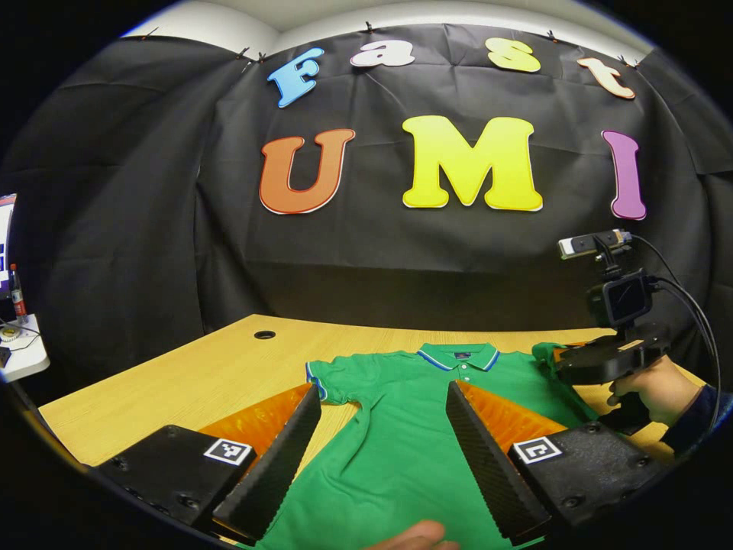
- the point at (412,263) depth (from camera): 21.6 inches
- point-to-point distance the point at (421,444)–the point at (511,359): 10.1 inches
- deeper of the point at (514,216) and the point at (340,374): the point at (514,216)
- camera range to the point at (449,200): 20.3 inches
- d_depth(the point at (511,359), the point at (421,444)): 5.9 inches
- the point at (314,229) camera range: 23.8 inches
